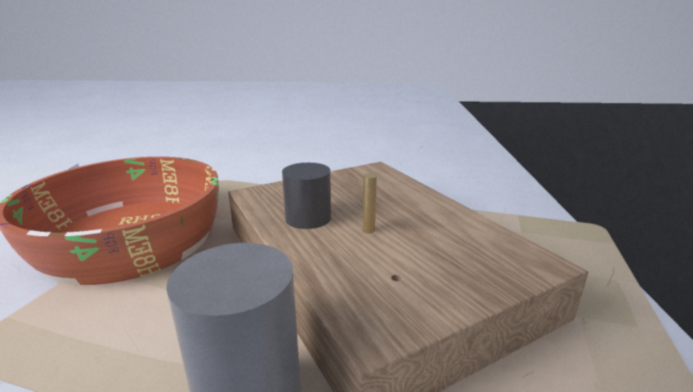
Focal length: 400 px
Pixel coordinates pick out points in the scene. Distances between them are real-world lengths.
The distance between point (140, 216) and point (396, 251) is 22 cm.
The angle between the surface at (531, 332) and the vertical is 0°.
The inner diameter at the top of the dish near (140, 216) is 13 cm.
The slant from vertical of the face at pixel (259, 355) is 0°.
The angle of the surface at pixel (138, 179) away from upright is 13°.
